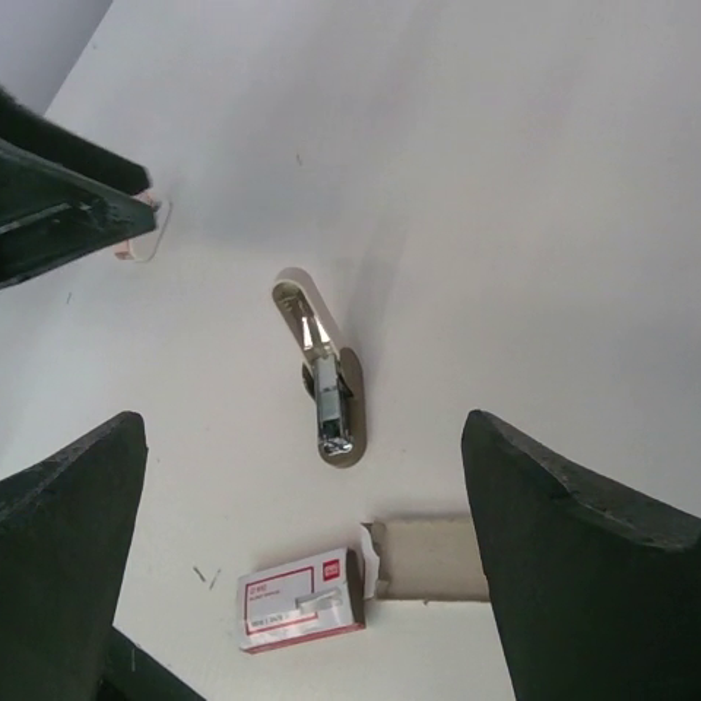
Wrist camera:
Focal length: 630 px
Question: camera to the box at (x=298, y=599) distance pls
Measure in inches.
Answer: 12.3 inches

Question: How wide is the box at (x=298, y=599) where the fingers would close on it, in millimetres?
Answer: 38 millimetres

